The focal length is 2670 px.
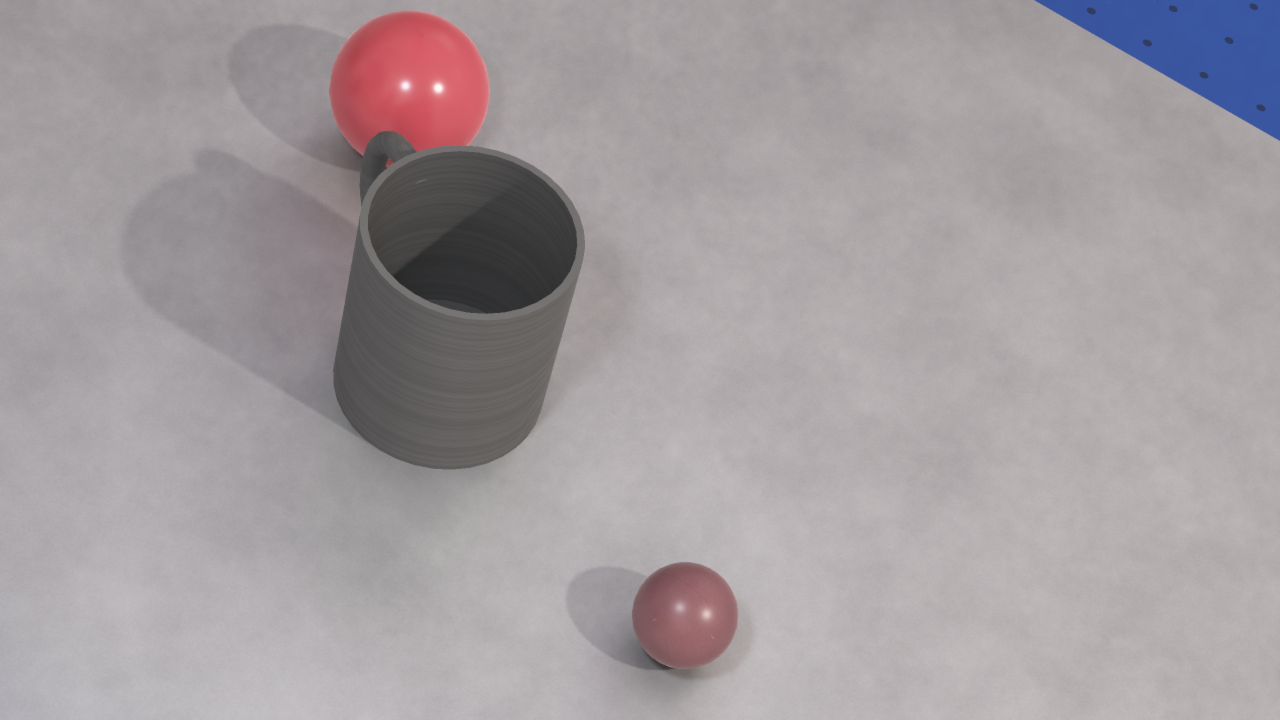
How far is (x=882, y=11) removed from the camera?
49.18 inches

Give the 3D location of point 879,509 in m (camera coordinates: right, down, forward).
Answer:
(0.096, 0.060, 1.071)

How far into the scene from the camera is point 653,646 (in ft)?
3.233

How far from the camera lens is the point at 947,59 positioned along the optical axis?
123.8cm

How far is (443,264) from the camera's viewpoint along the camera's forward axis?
1.069m

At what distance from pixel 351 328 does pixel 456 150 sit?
0.079 m

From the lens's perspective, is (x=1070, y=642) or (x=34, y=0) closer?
(x=1070, y=642)

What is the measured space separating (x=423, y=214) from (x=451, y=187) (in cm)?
1.7

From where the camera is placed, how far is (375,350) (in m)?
1.002

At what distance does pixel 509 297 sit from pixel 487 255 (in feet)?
0.070

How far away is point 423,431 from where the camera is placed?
102.2cm

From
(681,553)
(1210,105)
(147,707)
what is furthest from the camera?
(1210,105)

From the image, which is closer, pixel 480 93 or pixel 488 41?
pixel 480 93

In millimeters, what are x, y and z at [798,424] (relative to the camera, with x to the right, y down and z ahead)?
(65, 26, 1089)

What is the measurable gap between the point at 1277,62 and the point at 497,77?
1377mm

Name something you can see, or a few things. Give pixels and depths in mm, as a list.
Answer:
- ball (685,615): 978 mm

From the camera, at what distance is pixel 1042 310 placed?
115.4 cm

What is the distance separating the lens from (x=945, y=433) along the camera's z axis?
1102mm
